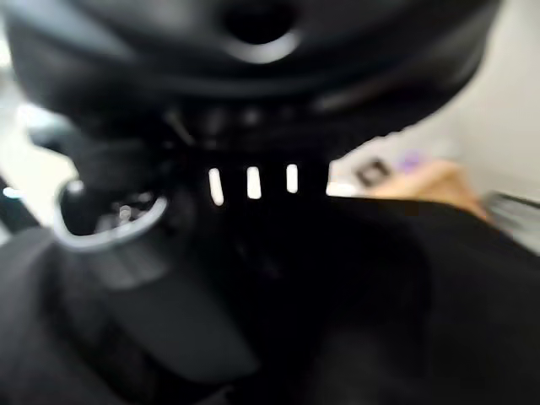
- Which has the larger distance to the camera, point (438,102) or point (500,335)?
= point (500,335)
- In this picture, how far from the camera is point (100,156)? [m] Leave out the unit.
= 0.063
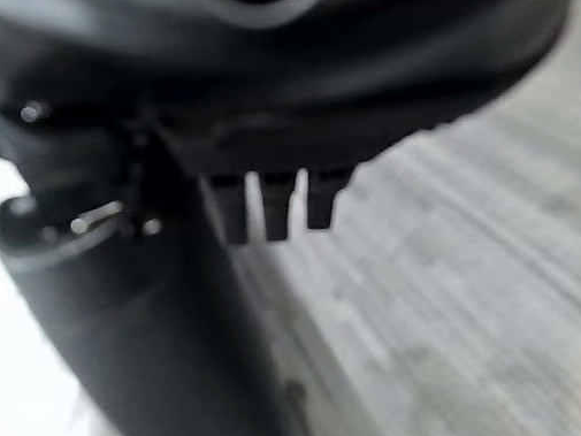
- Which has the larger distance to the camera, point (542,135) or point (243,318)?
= point (542,135)
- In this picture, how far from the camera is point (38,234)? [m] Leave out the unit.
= 0.068
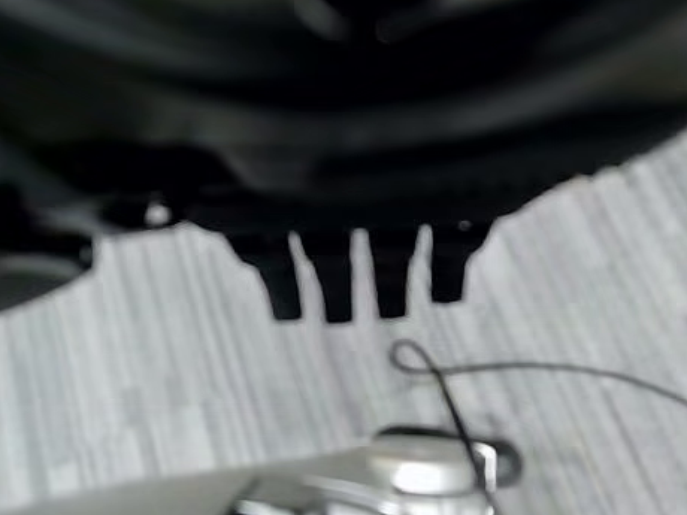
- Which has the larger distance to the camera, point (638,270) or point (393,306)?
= point (638,270)
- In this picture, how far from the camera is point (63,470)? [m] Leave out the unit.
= 0.764
